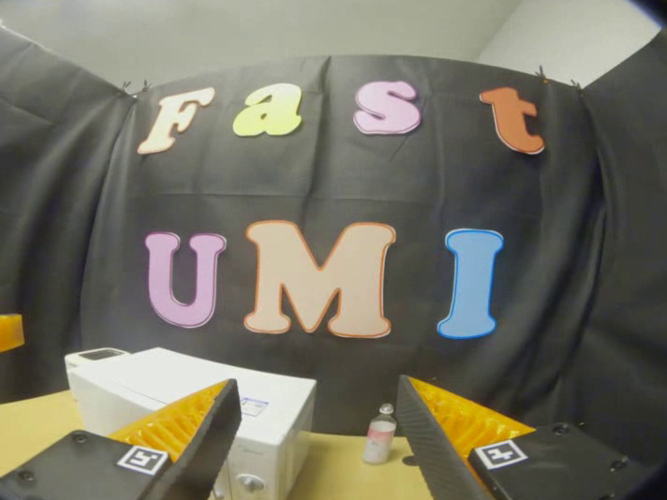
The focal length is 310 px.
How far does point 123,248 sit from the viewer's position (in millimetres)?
792

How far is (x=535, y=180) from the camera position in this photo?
2.230ft

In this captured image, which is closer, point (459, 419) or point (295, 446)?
point (459, 419)

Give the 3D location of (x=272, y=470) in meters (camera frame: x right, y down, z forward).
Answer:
(-0.081, 0.355, 0.309)

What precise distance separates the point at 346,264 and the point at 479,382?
0.51 meters

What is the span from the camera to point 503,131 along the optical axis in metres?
0.70

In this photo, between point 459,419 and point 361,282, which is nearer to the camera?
point 459,419

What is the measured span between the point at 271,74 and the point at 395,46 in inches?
41.22

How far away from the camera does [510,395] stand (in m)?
0.65

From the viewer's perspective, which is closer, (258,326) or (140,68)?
(258,326)

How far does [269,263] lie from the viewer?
737 mm

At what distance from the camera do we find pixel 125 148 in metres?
0.86

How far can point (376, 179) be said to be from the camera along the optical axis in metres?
0.74

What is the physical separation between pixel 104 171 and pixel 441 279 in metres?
1.22

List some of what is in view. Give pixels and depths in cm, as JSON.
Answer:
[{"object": "microwave", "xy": [268, 444], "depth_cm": 31.4}]

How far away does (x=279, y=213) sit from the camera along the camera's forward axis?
29.59 inches

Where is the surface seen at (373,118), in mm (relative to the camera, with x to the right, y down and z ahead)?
(117, -422, 772)

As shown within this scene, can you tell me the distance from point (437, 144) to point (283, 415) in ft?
2.58
